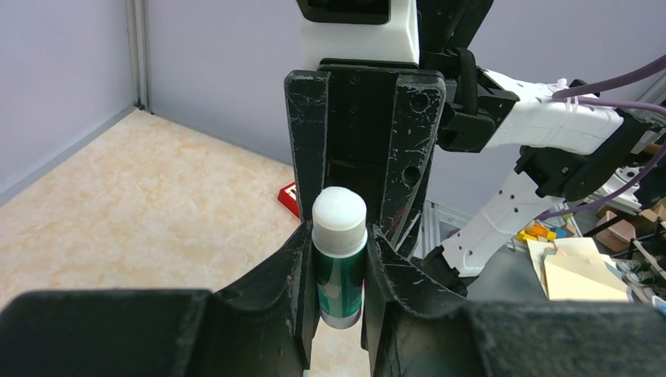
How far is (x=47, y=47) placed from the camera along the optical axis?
1.852ft

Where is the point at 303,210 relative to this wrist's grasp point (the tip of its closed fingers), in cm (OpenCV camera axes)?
(-1.8, -0.8, 2.2)

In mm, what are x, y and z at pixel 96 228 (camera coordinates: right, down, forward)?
(-412, 69, 571)

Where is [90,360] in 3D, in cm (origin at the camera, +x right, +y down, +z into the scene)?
(-2.3, 1.6, 3.1)

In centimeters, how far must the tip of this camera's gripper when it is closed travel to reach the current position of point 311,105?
6.0

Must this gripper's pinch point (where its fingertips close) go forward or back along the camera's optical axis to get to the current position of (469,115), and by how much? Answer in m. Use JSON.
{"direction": "forward", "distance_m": 0.109}

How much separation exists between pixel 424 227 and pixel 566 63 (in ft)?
1.482

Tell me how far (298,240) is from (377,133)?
3.02 inches

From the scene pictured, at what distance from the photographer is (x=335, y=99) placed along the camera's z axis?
16.8 cm

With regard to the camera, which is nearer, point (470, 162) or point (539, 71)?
point (539, 71)

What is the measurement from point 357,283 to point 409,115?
0.076 meters

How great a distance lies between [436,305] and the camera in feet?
0.226

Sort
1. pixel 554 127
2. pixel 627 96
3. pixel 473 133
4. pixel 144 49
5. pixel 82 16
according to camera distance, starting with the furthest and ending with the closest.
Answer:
pixel 144 49 → pixel 627 96 → pixel 82 16 → pixel 554 127 → pixel 473 133

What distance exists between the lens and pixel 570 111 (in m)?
0.335

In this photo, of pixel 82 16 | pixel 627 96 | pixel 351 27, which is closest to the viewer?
pixel 351 27

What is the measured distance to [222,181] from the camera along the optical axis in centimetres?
74.3

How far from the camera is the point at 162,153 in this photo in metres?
0.741

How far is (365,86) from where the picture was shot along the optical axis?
16.1cm

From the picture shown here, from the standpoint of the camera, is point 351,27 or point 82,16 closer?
point 351,27

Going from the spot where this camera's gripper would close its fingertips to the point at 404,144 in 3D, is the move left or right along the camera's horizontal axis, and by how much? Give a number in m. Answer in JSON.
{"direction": "right", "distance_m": 0.030}

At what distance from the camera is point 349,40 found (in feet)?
0.533

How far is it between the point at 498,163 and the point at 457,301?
2.731 feet

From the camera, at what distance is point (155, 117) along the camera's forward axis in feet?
2.678

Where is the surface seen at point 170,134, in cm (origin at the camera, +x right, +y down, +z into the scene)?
(-39.5, -12.6, 79.2)

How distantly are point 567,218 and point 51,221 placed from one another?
1302mm

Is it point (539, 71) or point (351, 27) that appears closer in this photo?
point (351, 27)

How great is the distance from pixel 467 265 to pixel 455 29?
1.393 ft
